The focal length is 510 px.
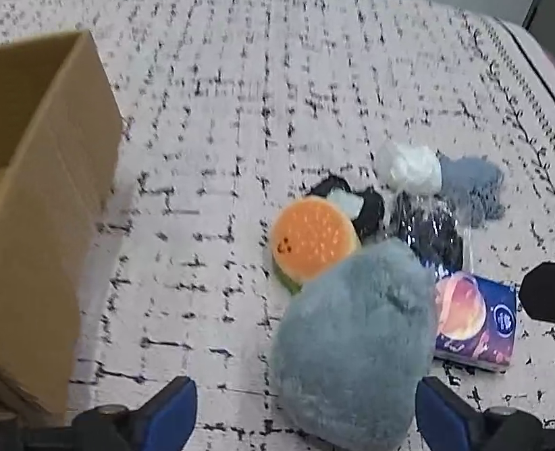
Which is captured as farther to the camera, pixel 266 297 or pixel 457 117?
pixel 457 117

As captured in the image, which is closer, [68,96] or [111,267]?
[68,96]

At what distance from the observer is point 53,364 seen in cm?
18.7

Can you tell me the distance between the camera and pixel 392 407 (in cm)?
19.4

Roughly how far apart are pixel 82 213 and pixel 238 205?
11.8cm

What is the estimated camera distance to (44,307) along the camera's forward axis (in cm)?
18.5

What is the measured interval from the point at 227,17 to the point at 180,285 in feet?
1.154

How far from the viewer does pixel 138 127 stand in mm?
376

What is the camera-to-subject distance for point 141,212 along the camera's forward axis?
1.046ft

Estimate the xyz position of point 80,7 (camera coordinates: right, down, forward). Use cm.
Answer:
(-23.2, -25.8, 51.9)

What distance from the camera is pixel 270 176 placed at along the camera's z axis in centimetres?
35.9

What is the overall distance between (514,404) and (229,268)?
7.50 inches

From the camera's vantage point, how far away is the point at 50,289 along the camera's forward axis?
19.3 cm

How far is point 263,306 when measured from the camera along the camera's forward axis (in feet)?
0.922

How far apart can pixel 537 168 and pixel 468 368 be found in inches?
8.89

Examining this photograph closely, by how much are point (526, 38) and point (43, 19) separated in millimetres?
598

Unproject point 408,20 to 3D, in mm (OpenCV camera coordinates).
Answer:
(153, -250, 557)

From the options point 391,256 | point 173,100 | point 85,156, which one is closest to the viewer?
point 391,256

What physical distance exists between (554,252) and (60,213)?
333mm

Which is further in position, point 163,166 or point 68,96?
point 163,166

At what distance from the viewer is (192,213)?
321 mm

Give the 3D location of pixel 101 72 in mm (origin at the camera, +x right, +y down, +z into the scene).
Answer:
(-100, -87, 264)

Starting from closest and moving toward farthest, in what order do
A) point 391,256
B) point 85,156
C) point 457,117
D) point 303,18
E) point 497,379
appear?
1. point 391,256
2. point 85,156
3. point 497,379
4. point 457,117
5. point 303,18
